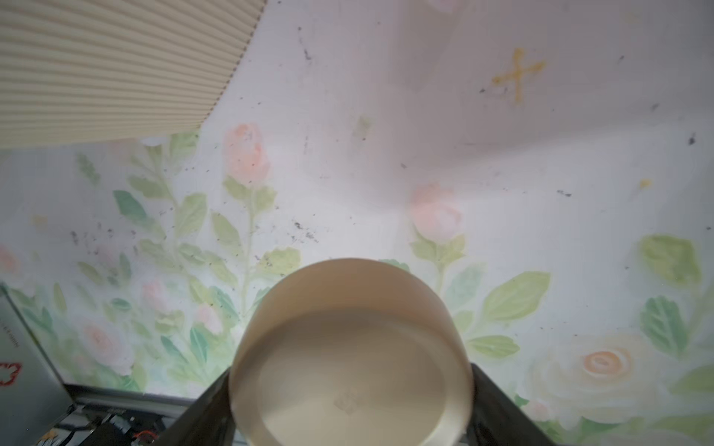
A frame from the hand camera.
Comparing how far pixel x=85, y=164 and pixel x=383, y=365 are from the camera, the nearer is pixel x=383, y=365.
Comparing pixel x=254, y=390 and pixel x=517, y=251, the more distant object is pixel x=517, y=251.
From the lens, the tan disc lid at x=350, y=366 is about 7.1 cm away.
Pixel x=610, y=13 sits 13.1 cm from the camera.
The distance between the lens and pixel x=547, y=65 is 14.4 cm.
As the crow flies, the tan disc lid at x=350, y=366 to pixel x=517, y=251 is 16.4 cm.
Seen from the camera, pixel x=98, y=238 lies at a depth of 29.9 cm.
